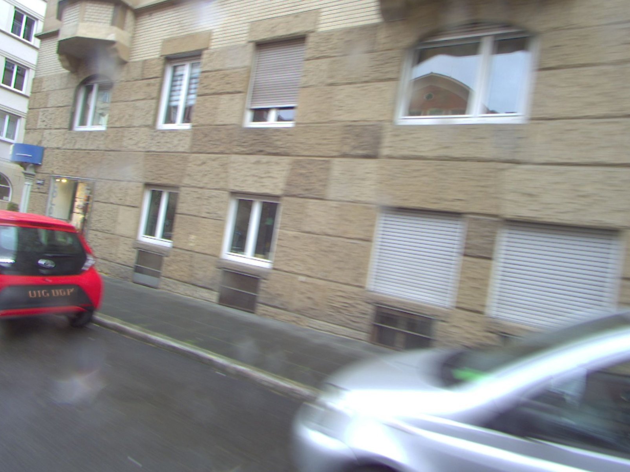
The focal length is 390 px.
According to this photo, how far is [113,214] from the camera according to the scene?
1023 centimetres

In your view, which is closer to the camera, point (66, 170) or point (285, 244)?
point (285, 244)

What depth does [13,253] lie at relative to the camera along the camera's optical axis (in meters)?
4.42

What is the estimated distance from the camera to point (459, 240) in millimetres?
6036

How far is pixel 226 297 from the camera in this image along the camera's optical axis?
827cm

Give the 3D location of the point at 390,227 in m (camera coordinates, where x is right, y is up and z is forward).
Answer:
(1.27, 0.14, 6.60)

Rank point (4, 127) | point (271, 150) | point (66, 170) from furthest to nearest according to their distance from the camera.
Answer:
point (4, 127) > point (66, 170) > point (271, 150)

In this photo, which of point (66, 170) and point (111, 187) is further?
point (66, 170)

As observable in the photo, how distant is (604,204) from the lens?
5.08 m

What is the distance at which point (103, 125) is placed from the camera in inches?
442

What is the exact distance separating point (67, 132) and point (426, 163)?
10956 millimetres

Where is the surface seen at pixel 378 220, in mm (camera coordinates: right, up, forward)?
(1078, 246, 6621)

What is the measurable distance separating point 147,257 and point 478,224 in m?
7.62

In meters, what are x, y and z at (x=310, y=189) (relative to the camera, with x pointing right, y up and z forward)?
(-0.08, 0.83, 7.31)

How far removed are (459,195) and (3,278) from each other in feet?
19.8

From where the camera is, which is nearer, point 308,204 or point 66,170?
point 308,204

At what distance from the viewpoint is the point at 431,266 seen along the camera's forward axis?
620cm

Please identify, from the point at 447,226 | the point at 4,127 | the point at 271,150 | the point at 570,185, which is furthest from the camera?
the point at 4,127

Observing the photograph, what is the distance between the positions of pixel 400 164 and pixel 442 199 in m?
0.92

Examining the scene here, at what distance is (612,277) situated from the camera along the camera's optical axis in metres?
5.07

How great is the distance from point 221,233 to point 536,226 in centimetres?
581

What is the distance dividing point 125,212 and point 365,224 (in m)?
6.71

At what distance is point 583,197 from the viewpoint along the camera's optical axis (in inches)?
205
